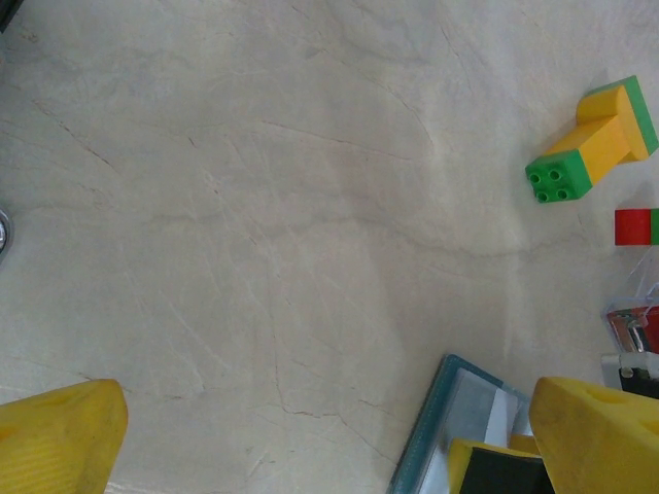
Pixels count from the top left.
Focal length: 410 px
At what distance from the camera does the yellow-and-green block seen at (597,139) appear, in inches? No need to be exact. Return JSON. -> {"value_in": 12}
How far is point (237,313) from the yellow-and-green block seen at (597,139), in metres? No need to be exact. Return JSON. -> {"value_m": 0.29}
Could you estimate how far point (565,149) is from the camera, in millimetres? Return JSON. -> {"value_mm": 297}
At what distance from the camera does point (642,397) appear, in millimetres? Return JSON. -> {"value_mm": 78}
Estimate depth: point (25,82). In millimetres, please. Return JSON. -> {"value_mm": 175}
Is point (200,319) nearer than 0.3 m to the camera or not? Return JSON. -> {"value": true}
